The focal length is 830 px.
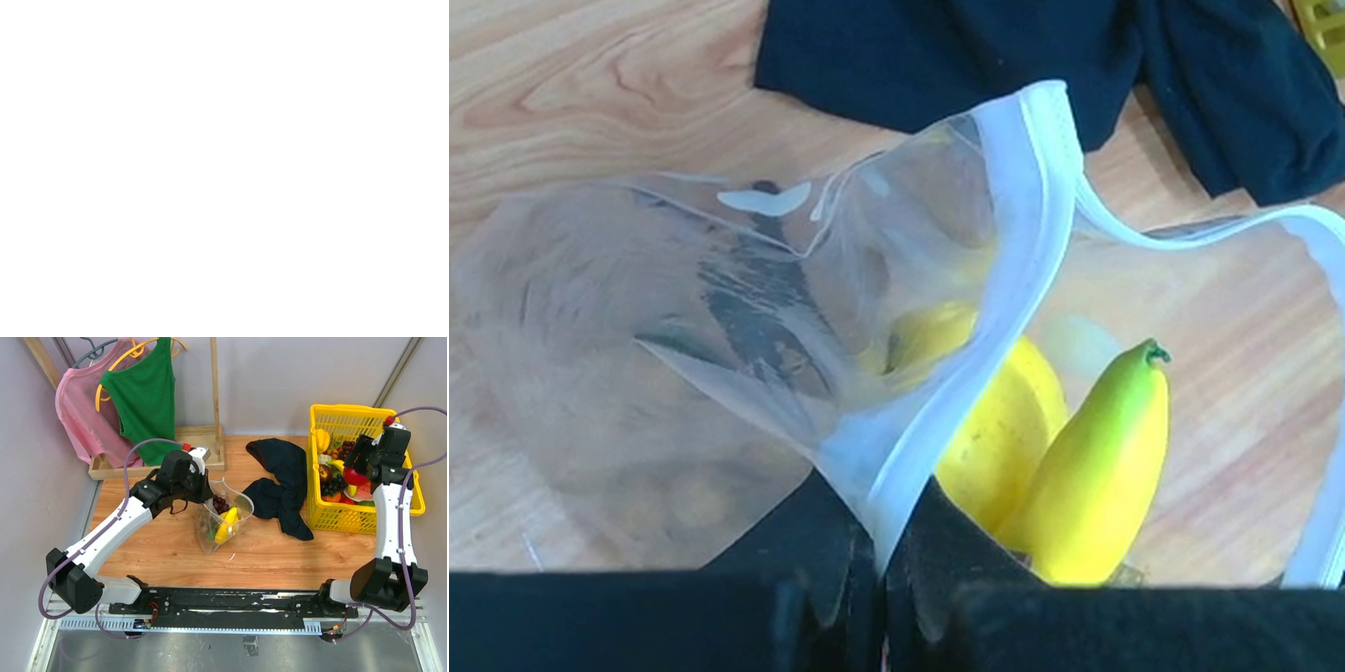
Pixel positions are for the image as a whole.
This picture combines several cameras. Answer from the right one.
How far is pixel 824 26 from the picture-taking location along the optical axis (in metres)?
0.36

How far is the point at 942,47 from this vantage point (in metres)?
0.37

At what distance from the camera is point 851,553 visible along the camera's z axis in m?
0.09

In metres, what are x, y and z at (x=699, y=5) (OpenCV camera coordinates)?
(-0.085, -0.142, 0.352)

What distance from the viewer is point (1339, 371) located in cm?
46.1

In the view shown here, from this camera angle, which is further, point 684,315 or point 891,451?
point 684,315

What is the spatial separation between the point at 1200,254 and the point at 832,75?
0.21 m

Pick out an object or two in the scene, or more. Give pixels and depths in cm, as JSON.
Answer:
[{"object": "zipper", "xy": [1038, 244], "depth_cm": 11.5}, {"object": "zip-top bag", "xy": [682, 351], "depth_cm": 32.7}]

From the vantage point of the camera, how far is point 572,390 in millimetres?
327

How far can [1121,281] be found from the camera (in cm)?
41.8

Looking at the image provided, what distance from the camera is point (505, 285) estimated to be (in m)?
0.32

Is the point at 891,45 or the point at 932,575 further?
the point at 891,45

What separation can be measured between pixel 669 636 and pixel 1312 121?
406 mm

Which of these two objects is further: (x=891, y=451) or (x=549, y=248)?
(x=549, y=248)

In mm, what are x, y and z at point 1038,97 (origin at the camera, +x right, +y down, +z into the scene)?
(21, -35, 122)

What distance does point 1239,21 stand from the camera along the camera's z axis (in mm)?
359

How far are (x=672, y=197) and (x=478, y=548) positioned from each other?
6.31 inches

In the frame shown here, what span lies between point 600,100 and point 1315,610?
13.87 inches
